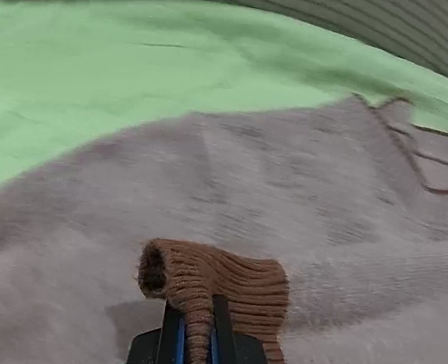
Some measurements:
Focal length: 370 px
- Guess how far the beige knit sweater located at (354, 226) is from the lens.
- ~6.3 inches.
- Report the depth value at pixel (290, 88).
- ~8.0 inches.
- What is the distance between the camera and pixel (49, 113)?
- ~6.8 inches.
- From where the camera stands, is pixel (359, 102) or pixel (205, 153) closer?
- Pixel (205, 153).
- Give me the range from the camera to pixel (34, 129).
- ~6.5 inches.
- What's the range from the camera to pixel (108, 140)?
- ~6.5 inches.
